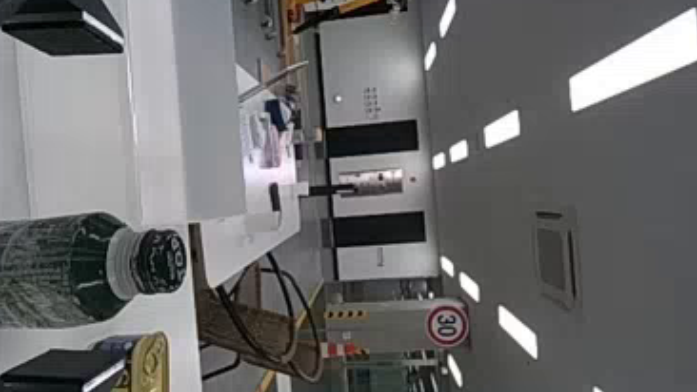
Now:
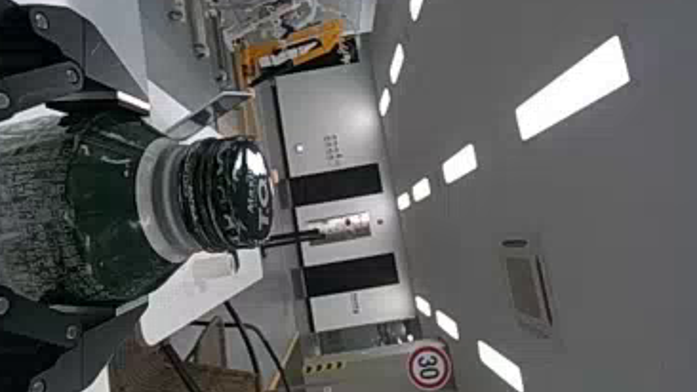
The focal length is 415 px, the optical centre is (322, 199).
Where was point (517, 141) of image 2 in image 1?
[565, 112]
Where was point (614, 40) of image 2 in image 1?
[691, 13]
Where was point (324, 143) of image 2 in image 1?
[363, 95]
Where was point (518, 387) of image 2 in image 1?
[533, 352]
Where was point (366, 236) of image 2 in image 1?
[397, 193]
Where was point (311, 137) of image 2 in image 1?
[351, 89]
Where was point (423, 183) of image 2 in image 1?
[461, 145]
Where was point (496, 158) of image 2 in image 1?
[539, 128]
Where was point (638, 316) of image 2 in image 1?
[665, 300]
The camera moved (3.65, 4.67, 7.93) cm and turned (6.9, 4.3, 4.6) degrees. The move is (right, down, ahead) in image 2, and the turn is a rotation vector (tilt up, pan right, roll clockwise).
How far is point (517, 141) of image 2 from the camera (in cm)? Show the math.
Match in image 1: (565, 112)
Lens distortion: small
With the camera's turn undone = (565, 112) rotated by (-6.9, -4.3, -4.6) degrees = (515, 149)
Parallax in y = 149 − 141 = 8 px, too small to triangulate
Depth by eye ≈ 354.0 cm
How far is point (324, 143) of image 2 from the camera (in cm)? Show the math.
Match in image 1: (363, 95)
Lens distortion: small
With the camera's turn undone = (363, 95) rotated by (-6.9, -4.3, -4.6) degrees = (325, 145)
Parallax in y = 145 − 143 = 2 px, too small to triangulate
Depth by eye ≈ 973.1 cm
